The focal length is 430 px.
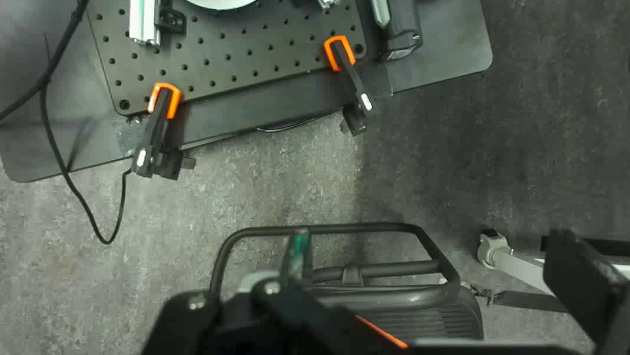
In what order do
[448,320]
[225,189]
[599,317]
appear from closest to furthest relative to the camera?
[599,317] → [448,320] → [225,189]

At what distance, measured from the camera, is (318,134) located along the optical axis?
4.273ft

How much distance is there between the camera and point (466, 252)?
1315mm

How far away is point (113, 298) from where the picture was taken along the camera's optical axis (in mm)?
1277

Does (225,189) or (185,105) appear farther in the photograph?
(225,189)

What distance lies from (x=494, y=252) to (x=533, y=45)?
25.85 inches

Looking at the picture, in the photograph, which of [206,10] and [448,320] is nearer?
[206,10]

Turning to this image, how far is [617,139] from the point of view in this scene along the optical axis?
1325 millimetres

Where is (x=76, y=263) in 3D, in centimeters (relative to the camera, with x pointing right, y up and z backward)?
(-68.0, -24.6, -127.5)

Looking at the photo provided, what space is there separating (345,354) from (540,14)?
1.51m

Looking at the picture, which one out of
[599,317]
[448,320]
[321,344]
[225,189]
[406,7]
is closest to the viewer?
[321,344]

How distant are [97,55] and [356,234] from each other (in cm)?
92.0

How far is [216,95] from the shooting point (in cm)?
52.3

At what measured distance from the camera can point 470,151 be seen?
1315 millimetres

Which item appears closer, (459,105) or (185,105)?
(185,105)

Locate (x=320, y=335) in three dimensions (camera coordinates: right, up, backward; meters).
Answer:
(0.001, -0.033, -0.089)

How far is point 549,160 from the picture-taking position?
1321 mm

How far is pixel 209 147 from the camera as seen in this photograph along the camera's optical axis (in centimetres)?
129.2

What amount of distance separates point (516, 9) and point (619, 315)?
4.757ft

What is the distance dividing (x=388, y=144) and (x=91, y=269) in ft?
3.08

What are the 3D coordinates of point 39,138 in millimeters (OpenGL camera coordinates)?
(-329, 46, -542)

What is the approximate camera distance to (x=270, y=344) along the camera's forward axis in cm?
11.3

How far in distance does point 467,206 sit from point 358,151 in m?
0.38
